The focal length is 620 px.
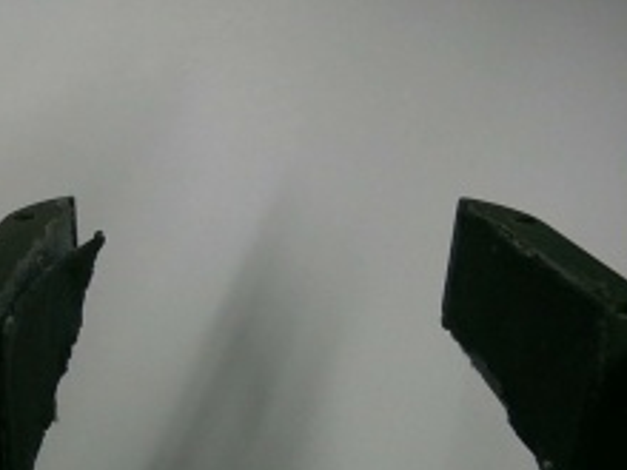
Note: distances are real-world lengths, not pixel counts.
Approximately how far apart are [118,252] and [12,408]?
10.9cm

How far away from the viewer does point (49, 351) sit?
0.263 ft

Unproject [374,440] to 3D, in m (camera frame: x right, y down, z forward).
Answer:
(0.015, 0.053, 0.168)

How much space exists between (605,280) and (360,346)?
0.333 feet

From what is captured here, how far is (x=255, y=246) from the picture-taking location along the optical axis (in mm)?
183

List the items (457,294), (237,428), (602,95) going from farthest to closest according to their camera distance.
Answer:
(602,95), (237,428), (457,294)

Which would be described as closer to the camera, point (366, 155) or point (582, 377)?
point (582, 377)

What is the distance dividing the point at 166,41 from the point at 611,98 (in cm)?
16.1

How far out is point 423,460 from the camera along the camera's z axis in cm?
16.9

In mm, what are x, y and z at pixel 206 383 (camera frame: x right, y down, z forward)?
(-29, 39, 163)

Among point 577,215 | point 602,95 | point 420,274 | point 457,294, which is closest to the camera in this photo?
point 457,294

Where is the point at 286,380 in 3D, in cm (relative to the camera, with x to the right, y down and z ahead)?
(-0.8, 3.9, 16.9)

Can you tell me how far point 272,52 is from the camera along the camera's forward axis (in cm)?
21.6

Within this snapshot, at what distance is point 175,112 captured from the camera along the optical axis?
19.7 centimetres

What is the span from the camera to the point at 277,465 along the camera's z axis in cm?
15.9

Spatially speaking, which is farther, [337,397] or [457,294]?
[337,397]

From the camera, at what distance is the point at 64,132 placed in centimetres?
18.4

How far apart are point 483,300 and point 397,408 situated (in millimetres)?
82

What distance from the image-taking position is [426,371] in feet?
0.588

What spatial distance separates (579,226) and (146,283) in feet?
0.451

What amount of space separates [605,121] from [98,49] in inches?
7.06

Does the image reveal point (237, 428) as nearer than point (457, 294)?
No

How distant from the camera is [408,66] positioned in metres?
0.226
